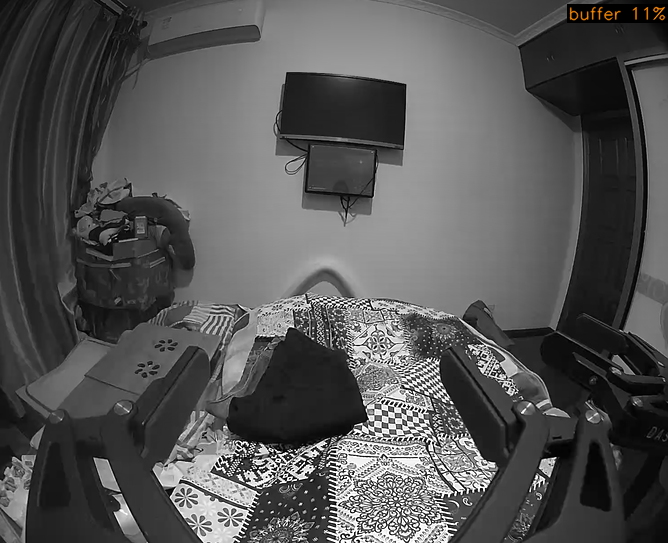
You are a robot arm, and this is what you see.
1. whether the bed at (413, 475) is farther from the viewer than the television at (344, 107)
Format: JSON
{"result": false}
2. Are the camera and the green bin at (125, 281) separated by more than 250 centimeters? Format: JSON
{"result": false}
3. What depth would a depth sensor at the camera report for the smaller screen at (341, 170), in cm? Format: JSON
{"result_cm": 149}
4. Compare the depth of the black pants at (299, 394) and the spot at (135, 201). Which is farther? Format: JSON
{"result": "spot at (135, 201)"}
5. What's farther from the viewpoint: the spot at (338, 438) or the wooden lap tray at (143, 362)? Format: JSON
{"result": "wooden lap tray at (143, 362)"}
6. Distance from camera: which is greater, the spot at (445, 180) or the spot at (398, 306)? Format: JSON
{"result": "spot at (445, 180)"}
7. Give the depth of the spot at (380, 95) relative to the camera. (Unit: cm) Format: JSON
{"result_cm": 138}
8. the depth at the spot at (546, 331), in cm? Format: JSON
{"result_cm": 197}
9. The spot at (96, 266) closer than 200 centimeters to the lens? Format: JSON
{"result": true}
